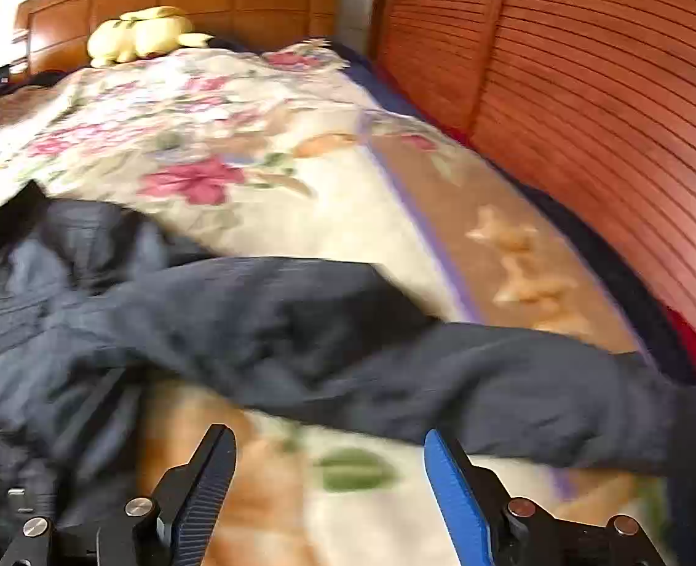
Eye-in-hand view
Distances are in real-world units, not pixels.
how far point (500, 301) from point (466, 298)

27 millimetres

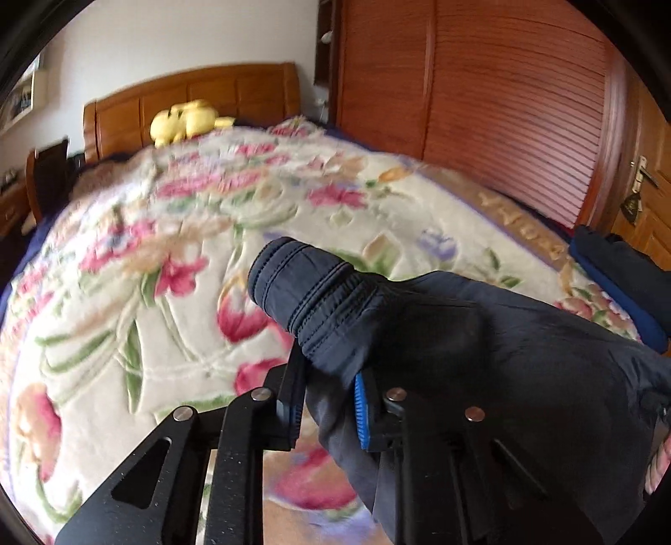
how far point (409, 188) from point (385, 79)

747 millimetres

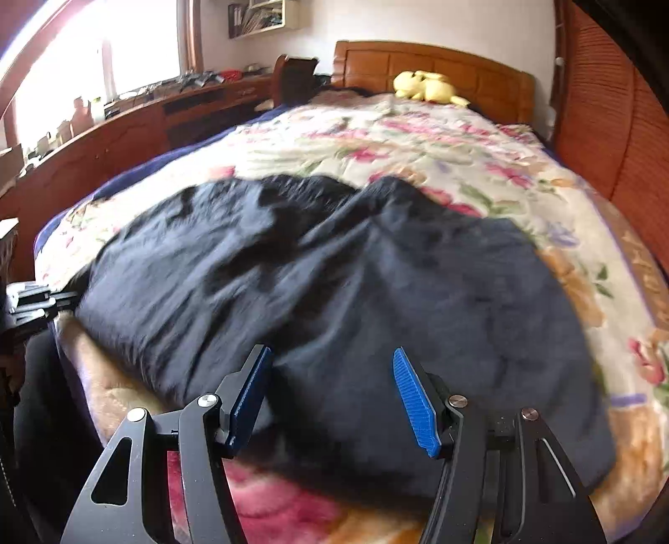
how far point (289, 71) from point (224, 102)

507 millimetres

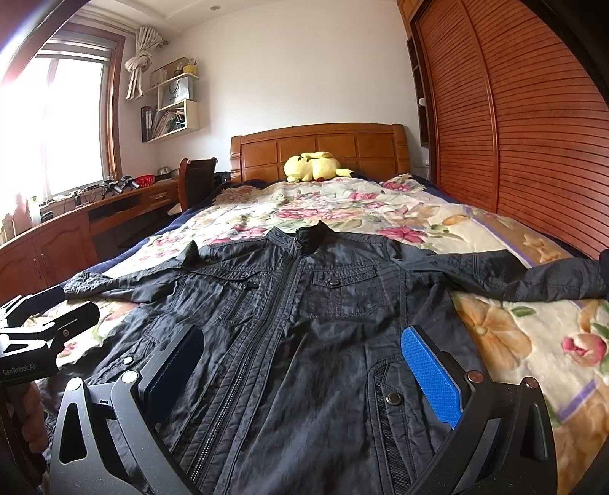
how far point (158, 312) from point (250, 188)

1380 millimetres

